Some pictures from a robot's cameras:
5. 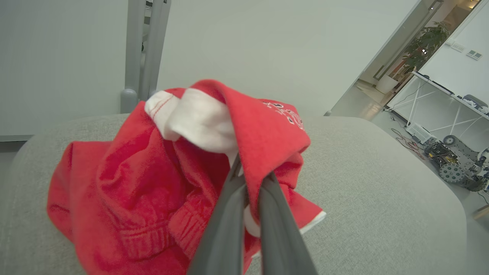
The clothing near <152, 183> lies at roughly 12 cm from the camera.
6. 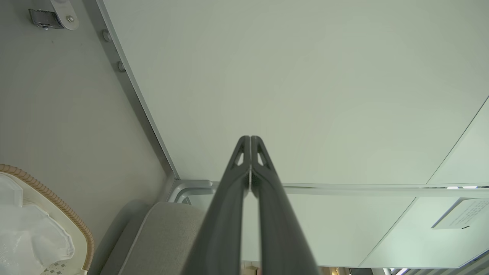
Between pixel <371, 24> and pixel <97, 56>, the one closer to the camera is pixel <371, 24>.
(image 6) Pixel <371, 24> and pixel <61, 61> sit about 77 cm from each other.
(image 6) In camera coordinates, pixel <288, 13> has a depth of 45 cm.
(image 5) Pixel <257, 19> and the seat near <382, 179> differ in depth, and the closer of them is the seat near <382, 179>.
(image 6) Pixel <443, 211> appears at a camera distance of 80 cm.
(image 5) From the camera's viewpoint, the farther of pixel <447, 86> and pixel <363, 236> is pixel <447, 86>.
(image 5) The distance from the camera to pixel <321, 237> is 23 cm.
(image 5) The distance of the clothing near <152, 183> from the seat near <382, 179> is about 48 cm.
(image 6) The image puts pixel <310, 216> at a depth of 93 cm.
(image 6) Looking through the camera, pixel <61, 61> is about 44 cm away.
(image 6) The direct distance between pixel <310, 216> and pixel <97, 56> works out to 109 cm.
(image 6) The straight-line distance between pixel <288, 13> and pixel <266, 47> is 9 cm.
